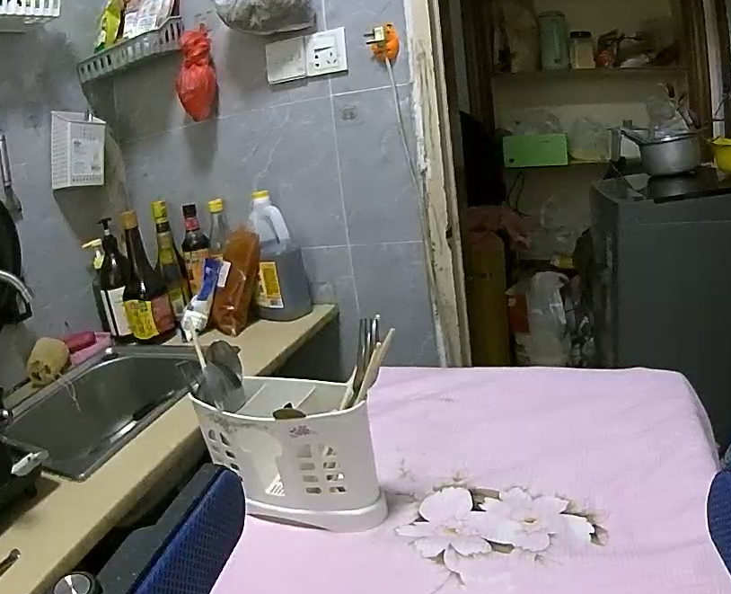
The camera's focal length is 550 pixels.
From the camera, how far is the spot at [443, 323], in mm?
~1084 mm.
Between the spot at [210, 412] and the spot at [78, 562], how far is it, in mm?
~246 mm.
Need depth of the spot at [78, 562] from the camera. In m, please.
~0.489 m.
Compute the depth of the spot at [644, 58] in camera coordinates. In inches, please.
~72.4 in.
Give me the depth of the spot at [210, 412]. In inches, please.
~19.6 in.
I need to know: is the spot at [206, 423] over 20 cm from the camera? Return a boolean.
True
